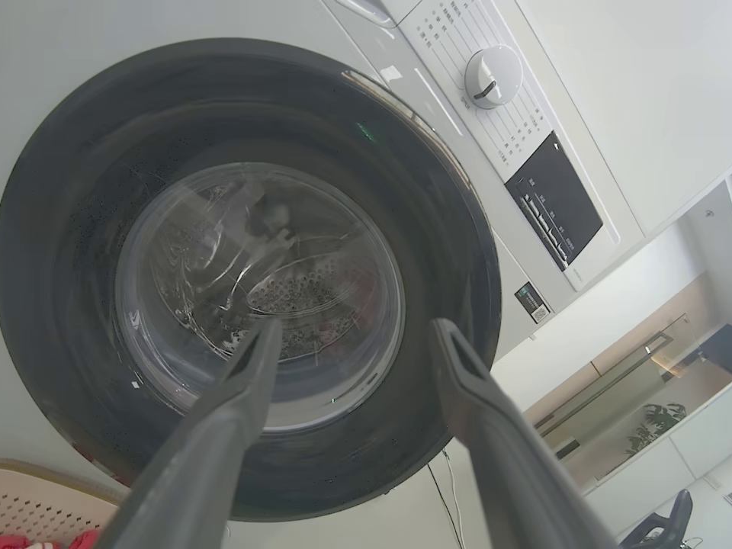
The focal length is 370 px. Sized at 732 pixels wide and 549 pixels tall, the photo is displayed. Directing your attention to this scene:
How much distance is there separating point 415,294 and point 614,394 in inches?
147.64

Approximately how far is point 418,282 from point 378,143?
142 millimetres

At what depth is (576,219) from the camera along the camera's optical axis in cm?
41.2

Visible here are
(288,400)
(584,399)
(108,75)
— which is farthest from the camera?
(584,399)

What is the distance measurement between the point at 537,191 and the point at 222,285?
1.144ft

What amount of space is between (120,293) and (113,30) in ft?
0.745

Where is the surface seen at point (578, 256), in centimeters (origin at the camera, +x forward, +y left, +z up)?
(43.0, -24.6, 2.0)

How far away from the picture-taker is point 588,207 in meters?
0.410

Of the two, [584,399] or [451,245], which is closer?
[451,245]

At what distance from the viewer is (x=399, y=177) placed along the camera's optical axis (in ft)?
1.082

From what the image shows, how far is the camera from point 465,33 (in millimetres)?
318

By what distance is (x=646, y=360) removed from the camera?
3191 mm

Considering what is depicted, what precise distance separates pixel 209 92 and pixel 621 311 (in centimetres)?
353.3

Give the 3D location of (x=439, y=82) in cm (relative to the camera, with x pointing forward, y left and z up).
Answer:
(32.7, -6.4, 16.5)

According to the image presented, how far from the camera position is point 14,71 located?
0.286 meters

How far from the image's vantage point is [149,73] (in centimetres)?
28.3

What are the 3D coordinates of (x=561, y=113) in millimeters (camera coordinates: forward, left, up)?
(369, -192, 157)

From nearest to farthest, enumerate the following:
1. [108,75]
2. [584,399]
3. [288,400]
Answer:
[108,75] < [288,400] < [584,399]

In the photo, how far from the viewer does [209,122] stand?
31.1cm

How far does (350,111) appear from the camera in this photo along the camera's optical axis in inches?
12.08

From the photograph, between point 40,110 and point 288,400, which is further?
point 288,400

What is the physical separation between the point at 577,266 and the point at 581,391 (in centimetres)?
341.3
